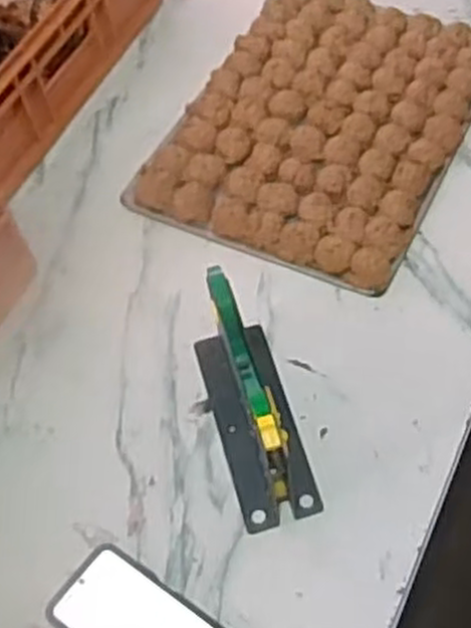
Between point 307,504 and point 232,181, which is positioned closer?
point 307,504

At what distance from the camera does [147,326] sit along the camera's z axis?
868 mm

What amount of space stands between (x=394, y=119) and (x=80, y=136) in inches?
15.11

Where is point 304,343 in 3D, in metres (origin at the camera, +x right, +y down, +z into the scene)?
(0.074, 0.031, 0.836)

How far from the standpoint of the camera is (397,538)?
0.705 meters

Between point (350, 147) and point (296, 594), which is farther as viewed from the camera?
point (350, 147)

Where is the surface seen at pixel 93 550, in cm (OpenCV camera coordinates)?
(-12.2, 20.9, 72.1)

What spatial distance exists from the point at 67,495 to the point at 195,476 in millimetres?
119

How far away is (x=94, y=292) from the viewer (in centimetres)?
90.0

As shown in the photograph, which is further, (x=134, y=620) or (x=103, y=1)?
(x=103, y=1)

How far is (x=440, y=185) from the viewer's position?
0.950m

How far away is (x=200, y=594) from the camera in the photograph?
70.3 cm

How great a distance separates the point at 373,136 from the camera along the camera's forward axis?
0.964m

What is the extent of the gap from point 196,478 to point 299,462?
99mm

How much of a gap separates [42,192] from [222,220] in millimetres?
220

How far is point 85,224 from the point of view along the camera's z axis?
95.2 cm

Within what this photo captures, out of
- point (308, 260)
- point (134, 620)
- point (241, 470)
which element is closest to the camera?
point (134, 620)

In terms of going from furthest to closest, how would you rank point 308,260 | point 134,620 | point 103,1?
1. point 103,1
2. point 308,260
3. point 134,620

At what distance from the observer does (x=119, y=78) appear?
107.6 centimetres

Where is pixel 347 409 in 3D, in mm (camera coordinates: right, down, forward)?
(113, 96, 786)

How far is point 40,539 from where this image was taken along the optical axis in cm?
75.7

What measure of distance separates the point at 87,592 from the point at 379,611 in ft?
0.824

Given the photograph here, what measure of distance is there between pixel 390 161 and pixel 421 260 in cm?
14.0
